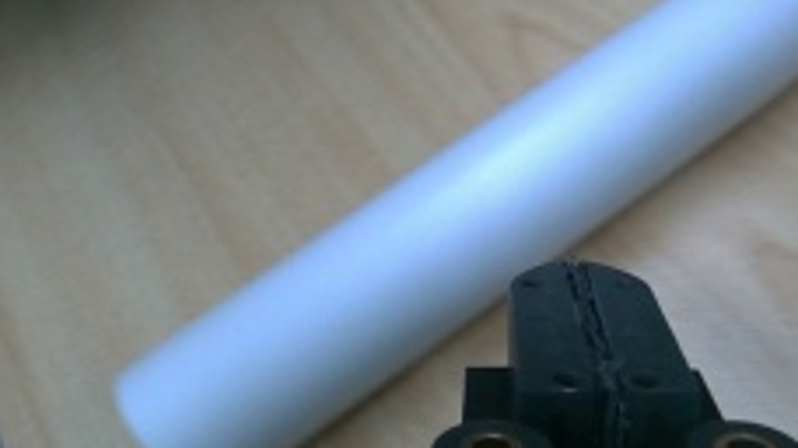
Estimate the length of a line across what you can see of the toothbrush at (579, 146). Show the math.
Real span ≈ 2.5 cm
Endpoints: (538, 88), (624, 208)
Span in pixels = sqrt((624 - 538)^2 + (208 - 88)^2) = 148 px
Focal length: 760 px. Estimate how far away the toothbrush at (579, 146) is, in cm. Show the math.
Depth = focal length * real span / span in pixels = 760 * 2.5 / 148 = 12.8 cm
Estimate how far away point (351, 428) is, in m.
0.12
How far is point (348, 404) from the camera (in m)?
0.12
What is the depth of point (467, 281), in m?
0.12
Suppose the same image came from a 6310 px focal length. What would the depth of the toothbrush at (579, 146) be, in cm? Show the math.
Depth = focal length * real span / span in pixels = 6310 * 2.5 / 148 = 106.6 cm
